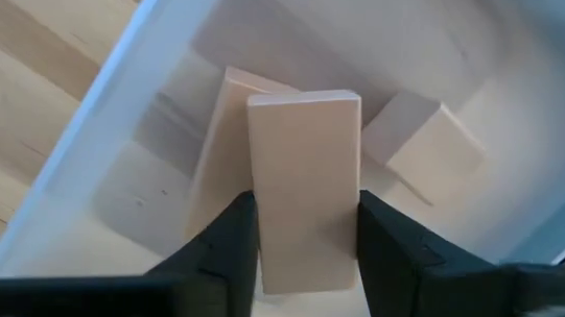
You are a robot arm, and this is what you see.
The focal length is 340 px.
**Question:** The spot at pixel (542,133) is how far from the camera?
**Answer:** I'd estimate 16.3 centimetres.

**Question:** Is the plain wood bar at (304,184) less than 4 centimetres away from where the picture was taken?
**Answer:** No

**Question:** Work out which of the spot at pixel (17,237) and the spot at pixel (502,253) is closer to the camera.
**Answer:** The spot at pixel (17,237) is in front.

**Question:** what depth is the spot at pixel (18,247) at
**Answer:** The depth is 14.8 centimetres.

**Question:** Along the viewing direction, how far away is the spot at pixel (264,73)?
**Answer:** Around 13.3 centimetres.

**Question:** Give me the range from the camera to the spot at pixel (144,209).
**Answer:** Around 14.8 centimetres.

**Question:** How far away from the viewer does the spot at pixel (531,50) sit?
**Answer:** I'd say 14.6 centimetres.

